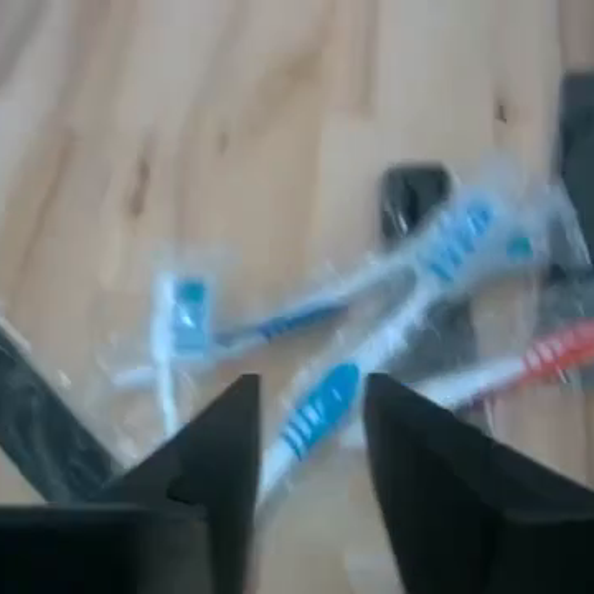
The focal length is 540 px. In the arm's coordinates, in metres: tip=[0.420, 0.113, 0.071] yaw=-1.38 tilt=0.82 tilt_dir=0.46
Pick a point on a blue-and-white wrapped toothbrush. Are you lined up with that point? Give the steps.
Blue-and-white wrapped toothbrush: at (322, 401)
Going straight down, the gripper lands at: (369, 454)
Gap right in the image ≈ -0.012 m
Gap up in the image ≈ 0.016 m
Image right, in the arm's axes = (cos(yaw), sin(yaw)) = (cos(-1.38), sin(-1.38)) = (0.190, -0.982)
Image up, in the arm's axes = (-sin(yaw), cos(yaw)) = (0.982, 0.190)
Move = gap right × image right + gap up × image up = -0.012 × (0.190, -0.982) + 0.016 × (0.982, 0.190) = (0.013, 0.015) m
Target = tip + move = (0.420, 0.113) + (0.013, 0.015) = (0.433, 0.128) m
Distance to move = √(0.013² + 0.015²) = 0.01985 m
Lined up (within 0.02 m)? 0.01985 < 0.02, so yes
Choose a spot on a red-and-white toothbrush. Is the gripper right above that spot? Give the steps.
Red-and-white toothbrush: at (566, 347)
Going straight down, the gripper lands at: (369, 454)
Gap right in the image ≈ 0.067 m
Gap up in the image ≈ 0.030 m
Image right, in the arm's axes = (cos(yaw), sin(yaw)) = (cos(-1.38), sin(-1.38)) = (0.190, -0.982)
Image up, in the arm's axes = (-sin(yaw), cos(yaw)) = (0.982, 0.190)
Move = gap right × image right + gap up × image up = 0.067 × (0.190, -0.982) + 0.030 × (0.982, 0.190) = (0.042, -0.060) m
Target = tip + move = (0.420, 0.113) + (0.042, -0.060) = (0.462, 0.053) m
Distance to move = √(0.042² + (-0.060)²) = 0.073 m
Lined up (within 0.02 m)? 0.073 ≥ 0.02, so no
